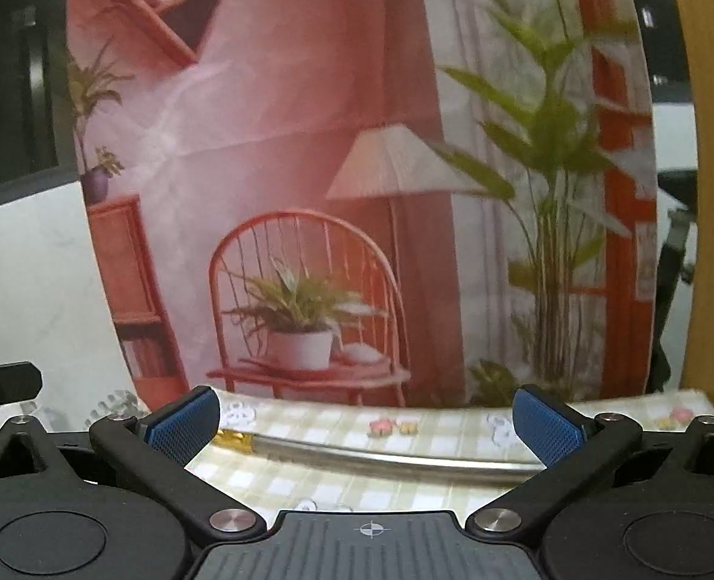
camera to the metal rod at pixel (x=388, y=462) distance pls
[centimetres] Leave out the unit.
55.5
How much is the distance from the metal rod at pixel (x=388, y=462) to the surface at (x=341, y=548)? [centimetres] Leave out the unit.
53.6
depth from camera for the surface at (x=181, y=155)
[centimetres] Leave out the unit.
85.6
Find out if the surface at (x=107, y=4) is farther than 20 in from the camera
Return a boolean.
True
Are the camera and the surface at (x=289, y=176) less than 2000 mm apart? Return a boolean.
True
